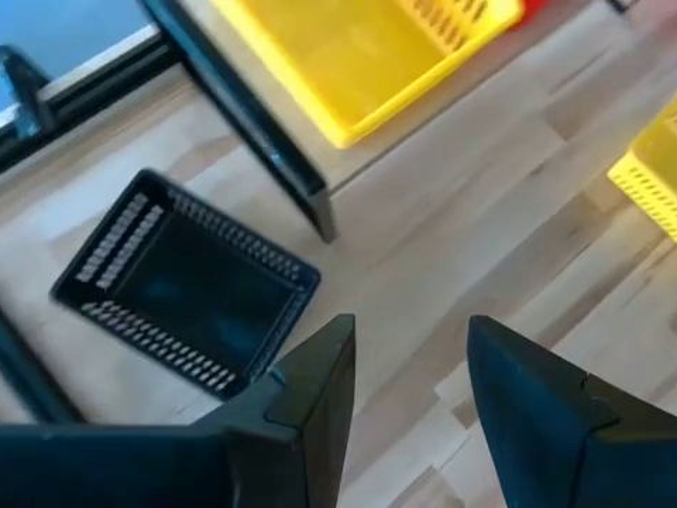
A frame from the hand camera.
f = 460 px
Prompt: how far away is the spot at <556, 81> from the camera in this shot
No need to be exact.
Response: 17 inches

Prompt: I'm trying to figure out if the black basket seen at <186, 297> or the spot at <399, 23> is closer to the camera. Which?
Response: the spot at <399, 23>

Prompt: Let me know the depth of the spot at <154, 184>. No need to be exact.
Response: 14 inches

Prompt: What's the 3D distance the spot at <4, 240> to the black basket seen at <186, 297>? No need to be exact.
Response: 6 inches

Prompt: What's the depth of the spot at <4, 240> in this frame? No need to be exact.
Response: 15 inches

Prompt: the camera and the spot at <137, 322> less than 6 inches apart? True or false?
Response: false

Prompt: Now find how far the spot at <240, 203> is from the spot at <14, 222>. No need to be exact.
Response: 7 inches

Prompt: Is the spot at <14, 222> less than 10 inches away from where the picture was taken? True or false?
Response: false

